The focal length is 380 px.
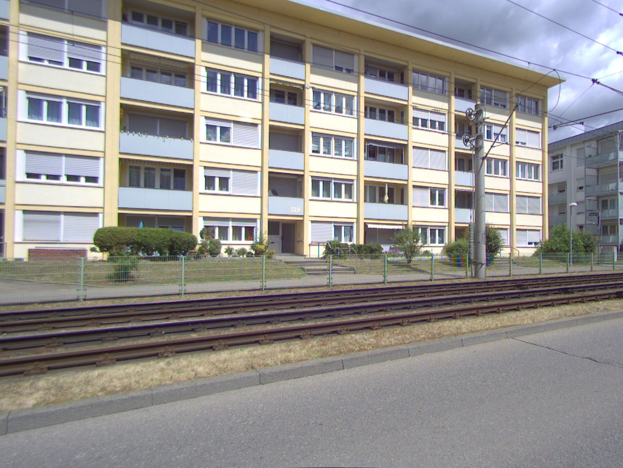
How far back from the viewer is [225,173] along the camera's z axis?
2173cm

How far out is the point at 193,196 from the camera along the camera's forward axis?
20.7 metres

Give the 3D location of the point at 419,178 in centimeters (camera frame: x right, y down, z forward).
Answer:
(755, -377, 2645)

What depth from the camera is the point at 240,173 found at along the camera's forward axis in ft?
72.3

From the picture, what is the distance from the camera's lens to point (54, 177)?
18852 millimetres

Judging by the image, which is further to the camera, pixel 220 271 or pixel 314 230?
pixel 314 230

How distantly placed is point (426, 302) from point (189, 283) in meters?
8.00

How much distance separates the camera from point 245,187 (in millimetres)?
22093

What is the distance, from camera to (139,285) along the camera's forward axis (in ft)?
36.8

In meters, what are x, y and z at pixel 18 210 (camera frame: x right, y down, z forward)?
(-13.26, -1.01, 18.29)

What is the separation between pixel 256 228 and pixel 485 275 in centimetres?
1241

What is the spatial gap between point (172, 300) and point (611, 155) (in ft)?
148

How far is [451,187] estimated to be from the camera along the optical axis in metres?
27.2

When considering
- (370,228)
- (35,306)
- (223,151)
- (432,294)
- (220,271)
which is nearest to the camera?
(35,306)

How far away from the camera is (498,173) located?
29284 millimetres

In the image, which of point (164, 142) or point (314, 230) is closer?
point (164, 142)

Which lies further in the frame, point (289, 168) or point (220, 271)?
point (289, 168)

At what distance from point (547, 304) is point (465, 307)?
2421mm

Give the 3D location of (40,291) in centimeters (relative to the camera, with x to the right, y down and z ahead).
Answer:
(-748, 154, 1111)

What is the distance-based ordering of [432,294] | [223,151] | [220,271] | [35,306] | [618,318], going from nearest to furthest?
1. [618,318]
2. [35,306]
3. [432,294]
4. [220,271]
5. [223,151]

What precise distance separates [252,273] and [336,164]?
1106 cm

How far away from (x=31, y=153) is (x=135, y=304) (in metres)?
13.4

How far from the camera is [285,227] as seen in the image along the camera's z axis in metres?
23.9
